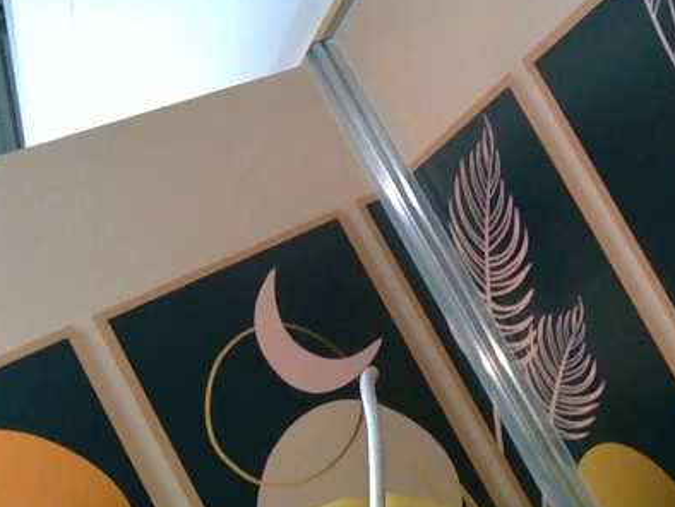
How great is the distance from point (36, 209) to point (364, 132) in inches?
15.92

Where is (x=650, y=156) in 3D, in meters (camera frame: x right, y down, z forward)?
(0.277, -0.086, 0.592)

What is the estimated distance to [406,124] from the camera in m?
0.857

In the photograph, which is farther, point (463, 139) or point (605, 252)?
point (463, 139)

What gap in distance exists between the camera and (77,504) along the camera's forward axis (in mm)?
667

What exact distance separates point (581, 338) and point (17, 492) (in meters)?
0.607

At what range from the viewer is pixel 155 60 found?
9.597 feet

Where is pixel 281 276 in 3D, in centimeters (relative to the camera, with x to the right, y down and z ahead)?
(-6.6, 2.9, 81.9)

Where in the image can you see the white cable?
[374, 439]

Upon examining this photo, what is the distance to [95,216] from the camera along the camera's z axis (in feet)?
2.485

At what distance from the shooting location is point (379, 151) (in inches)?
34.94

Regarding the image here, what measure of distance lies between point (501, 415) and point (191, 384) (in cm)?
39.8

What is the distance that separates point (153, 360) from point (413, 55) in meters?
0.457

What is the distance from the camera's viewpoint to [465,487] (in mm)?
819

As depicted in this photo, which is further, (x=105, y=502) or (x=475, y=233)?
(x=475, y=233)

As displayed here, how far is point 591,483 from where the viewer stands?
82.7cm

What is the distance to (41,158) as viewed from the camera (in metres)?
0.754

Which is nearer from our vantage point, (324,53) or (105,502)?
(105,502)
